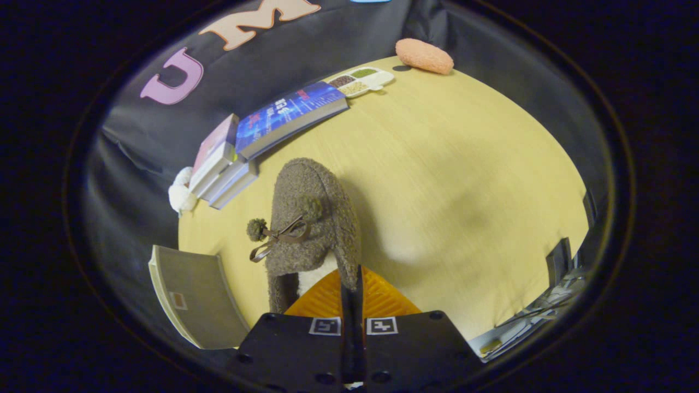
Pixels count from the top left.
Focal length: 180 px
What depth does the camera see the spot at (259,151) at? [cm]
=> 34.6
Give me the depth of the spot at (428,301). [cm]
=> 18.6
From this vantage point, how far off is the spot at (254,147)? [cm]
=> 33.3
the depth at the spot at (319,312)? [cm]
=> 8.1
